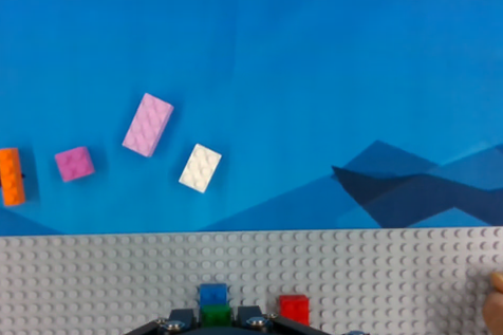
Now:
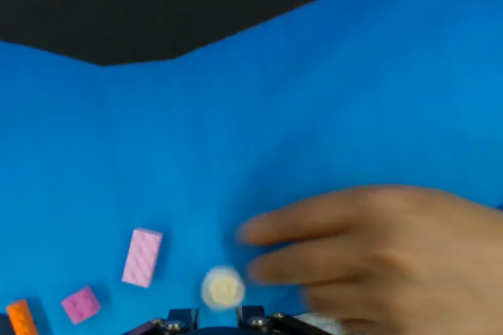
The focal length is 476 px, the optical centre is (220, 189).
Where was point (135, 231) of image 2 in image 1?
[146, 96]
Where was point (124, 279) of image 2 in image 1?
[124, 144]
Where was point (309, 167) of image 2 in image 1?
[334, 62]
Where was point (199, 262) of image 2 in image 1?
[204, 143]
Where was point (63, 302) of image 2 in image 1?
[57, 156]
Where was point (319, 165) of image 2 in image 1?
[345, 62]
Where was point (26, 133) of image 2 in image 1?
out of view
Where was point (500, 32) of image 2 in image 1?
out of view
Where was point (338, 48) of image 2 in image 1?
out of view
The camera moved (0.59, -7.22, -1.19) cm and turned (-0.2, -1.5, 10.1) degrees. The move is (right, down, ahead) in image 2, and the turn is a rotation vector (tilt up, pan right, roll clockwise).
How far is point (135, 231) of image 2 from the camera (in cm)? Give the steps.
Match in image 1: (146, 96)
Lens distortion: small
With the camera's turn undone = (146, 96) rotated by (0.2, 1.5, -10.1) degrees = (143, 108)
Shift in y = 108 - 231 = -123 px
Pixels from centre = 108 - 189 = -81 px
Depth = (focal length · move down - pixels from centre · move ahead) / shift = (476 · (-7.22) - (-81) · (-1.19)) / (-123) = (-3436.72 - 96.39) / (-123) = -3533.11 / (-123) = 28.7 cm
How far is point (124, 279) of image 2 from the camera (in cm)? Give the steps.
Match in image 1: (124, 144)
Lens distortion: small
With the camera's turn undone = (124, 144) rotated by (0.2, 1.5, -10.1) degrees = (130, 159)
Shift in y = 159 - 279 = -120 px
Pixels from centre = 159 - 189 = -30 px
Depth = (focal length · move down - pixels from centre · move ahead) / shift = (476 · (-7.22) - (-30) · (-1.19)) / (-120) = (-3436.72 - 35.7) / (-120) = -3472.42 / (-120) = 28.9 cm
